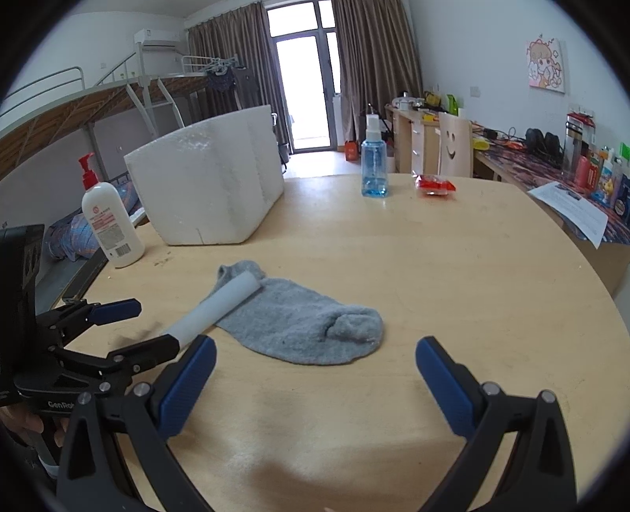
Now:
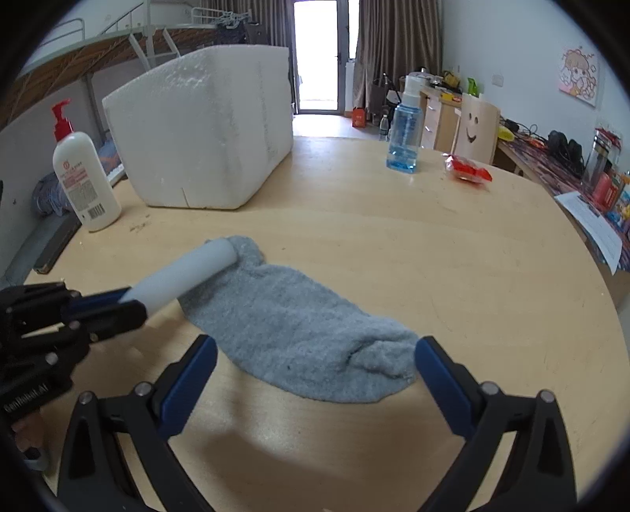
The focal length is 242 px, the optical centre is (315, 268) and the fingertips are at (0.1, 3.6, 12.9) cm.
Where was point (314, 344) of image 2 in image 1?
[302, 324]
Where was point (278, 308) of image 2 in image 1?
[276, 306]
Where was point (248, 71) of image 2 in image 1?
[242, 132]
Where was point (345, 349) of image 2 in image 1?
[322, 323]
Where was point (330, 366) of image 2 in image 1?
[313, 337]
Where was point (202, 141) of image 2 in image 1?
[210, 191]
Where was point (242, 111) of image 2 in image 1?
[238, 165]
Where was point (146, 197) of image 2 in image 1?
[166, 238]
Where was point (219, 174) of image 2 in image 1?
[225, 215]
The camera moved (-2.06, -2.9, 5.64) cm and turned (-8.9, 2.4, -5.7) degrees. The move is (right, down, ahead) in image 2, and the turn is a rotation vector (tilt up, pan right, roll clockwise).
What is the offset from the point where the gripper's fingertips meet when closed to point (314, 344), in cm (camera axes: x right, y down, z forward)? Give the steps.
In image 1: (302, 324)
Lens distortion: small
With the camera's turn undone = (302, 324) rotated by (8.9, -2.4, 5.7) degrees = (289, 284)
Shift in y = 284 - 344 = -60 px
Pixels from centre = 284 - 268 = 16 px
Depth = (focal length * move down - pixels from centre * move ahead) / shift = (242 * (-2.9) - 16 * 5.64) / (-60) = (-701.8 - 90.24) / (-60) = -792.04 / (-60) = 13.2 cm
Right of the camera ~ 0.0 cm
Down from the camera ~ 4.3 cm
From the fingertips = (right, down, depth) - fingertips = (0.0, 4.3, 13.2) - (0.1, 3.6, 12.9) = (-0.1, 0.7, 0.3) cm
Is that point where the fingertips would close? yes
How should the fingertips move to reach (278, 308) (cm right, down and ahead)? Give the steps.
In image 1: (276, 306)
Lens distortion: small
With the camera's turn undone = (276, 306) rotated by (8.9, -2.4, 5.7) degrees = (264, 264)
Shift in y = 264 - 308 = -44 px
Pixels from centre = 264 - 268 = -4 px
Depth = (focal length * move down - pixels from centre * move ahead) / shift = (242 * (-2.9) - (-4) * 5.64) / (-44) = (-701.8 - (-22.56)) / (-44) = -679.24 / (-44) = 15.4 cm
Right of the camera = (x - centre x) * depth / focal length = (278 - 315) * 15.4 / 242 = -2.4 cm
Down from the camera = (y - centre y) * depth / focal length = (308 - 268) * 15.4 / 242 = 2.5 cm
From the fingertips = (right, down, depth) - fingertips = (-2.4, 2.5, 15.4) - (0.1, 3.6, 12.9) = (-2.5, -1.1, 2.5) cm
Is that point where the fingertips would close? no
